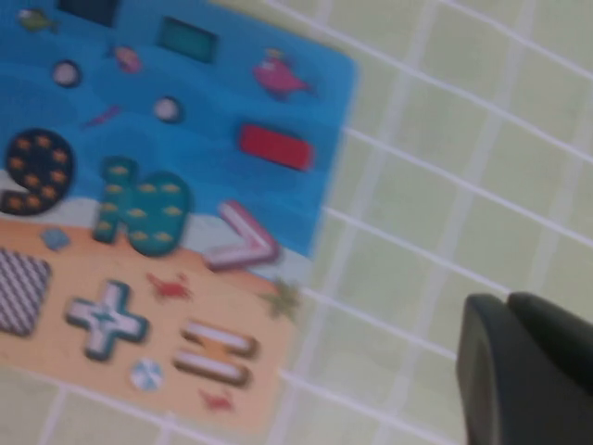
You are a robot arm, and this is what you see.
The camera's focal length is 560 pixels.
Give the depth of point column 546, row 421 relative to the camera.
Maybe 6.8 cm.
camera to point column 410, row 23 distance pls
Roughly 29.7 cm.
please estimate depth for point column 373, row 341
28.6 cm from the camera.
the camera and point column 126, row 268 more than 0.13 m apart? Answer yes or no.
yes
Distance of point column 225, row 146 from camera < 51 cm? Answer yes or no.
yes
